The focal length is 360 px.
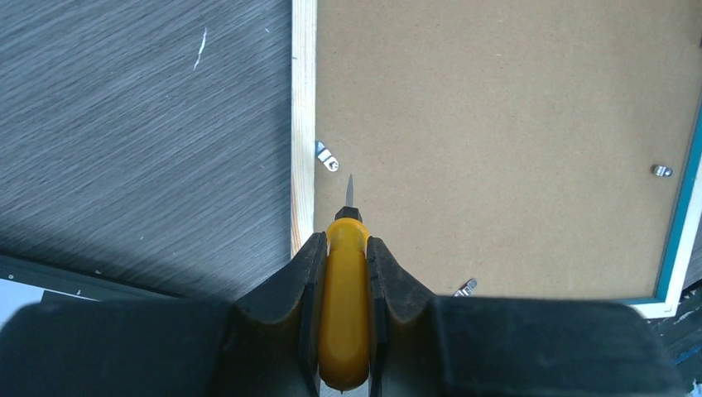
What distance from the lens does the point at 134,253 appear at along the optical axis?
0.237 meters

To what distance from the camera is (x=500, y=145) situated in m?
0.262

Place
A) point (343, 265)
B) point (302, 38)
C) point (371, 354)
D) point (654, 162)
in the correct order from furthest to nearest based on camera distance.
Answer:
point (654, 162) → point (302, 38) → point (343, 265) → point (371, 354)

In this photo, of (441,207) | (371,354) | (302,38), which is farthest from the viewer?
(441,207)

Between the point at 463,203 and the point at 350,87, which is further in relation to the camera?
the point at 463,203

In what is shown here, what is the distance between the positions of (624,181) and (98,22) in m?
0.392

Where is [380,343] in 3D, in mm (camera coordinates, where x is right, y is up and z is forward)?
(6, -28, 70)

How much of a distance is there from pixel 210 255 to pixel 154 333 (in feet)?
0.754

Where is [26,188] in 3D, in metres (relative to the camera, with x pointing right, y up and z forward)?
(-0.198, 0.008, 0.216)

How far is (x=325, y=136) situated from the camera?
0.240 m

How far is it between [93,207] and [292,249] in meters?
0.129

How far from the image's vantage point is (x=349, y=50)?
229 mm

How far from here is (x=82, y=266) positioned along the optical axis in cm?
23.2

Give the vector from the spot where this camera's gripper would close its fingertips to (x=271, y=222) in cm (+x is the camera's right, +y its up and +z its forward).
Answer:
(-5.3, 0.3, 10.0)

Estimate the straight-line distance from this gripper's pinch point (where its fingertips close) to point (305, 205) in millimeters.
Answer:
105

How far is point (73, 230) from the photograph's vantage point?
22.6cm

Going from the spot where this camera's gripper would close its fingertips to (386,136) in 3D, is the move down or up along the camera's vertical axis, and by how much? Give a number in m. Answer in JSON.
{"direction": "up", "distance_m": 0.062}

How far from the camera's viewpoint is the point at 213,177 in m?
0.236

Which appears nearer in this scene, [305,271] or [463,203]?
[305,271]

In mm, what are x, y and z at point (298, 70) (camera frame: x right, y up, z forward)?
(-33, 82, 226)

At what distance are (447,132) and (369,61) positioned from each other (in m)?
0.073

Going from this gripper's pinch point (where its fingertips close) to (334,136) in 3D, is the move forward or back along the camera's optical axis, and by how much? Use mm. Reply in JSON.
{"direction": "forward", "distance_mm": 91}

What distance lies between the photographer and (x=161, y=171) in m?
0.229

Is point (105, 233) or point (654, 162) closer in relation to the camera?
point (105, 233)

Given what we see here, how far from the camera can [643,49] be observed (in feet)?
0.870

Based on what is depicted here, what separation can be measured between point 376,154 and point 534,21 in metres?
0.143

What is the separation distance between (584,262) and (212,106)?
1.058ft
